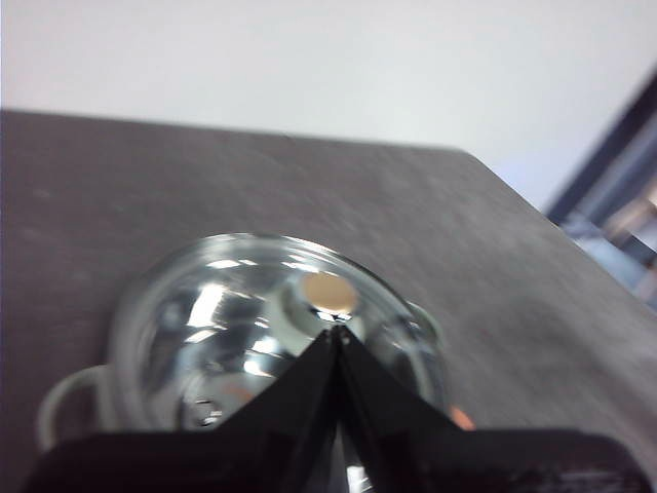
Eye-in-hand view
In photo terms, if a rope tied to the pot at (131, 374) is pulled rightwards, does the pot at (131, 374) move toward the centre or away from the centre?
Answer:
Toward the centre.
Starting at the middle of the photo, does the path to the pot at (131, 374) head away from or towards the right border?
Answer:
Away from.
